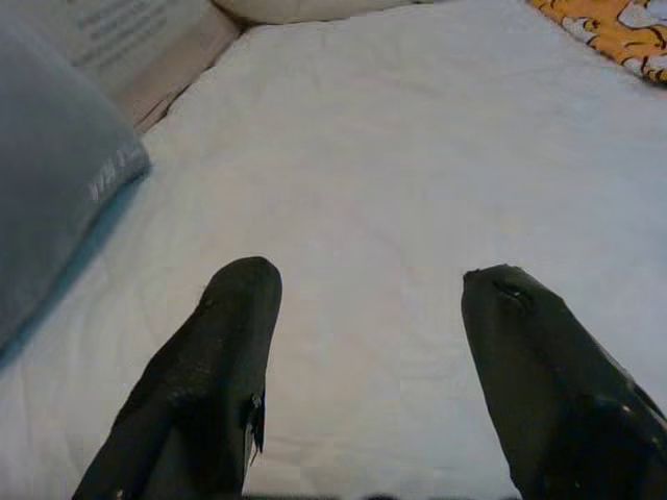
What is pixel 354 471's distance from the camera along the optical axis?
0.279 metres

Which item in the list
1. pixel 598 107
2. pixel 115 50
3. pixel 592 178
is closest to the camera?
pixel 592 178

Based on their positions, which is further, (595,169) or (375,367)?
(595,169)

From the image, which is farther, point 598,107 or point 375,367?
point 598,107

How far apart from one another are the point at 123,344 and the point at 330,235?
8.26 inches

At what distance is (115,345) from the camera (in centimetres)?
35.9

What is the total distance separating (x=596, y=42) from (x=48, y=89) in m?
0.800

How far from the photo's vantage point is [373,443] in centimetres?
28.4

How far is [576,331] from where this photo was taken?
70 millimetres

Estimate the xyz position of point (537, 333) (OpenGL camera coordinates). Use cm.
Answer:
(3.3, -1.3, -7.0)

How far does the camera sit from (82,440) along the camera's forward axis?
31.7 cm

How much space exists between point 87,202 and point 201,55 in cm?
60.1

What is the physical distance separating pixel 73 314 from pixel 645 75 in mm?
761

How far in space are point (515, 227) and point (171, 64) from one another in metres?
0.716

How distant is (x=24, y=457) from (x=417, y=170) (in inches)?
17.71

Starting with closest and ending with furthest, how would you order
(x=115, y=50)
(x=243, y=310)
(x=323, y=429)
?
(x=243, y=310)
(x=323, y=429)
(x=115, y=50)

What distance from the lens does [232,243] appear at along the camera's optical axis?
43.6 centimetres

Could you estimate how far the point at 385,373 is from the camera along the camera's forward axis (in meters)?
0.311

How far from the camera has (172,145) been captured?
633 millimetres

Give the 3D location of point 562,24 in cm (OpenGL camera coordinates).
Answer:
(42.7, 43.2, -80.1)

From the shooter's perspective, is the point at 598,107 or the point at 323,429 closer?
the point at 323,429

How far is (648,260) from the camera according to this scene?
35.5cm

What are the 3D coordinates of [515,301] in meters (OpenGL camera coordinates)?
(0.033, -0.009, -0.079)
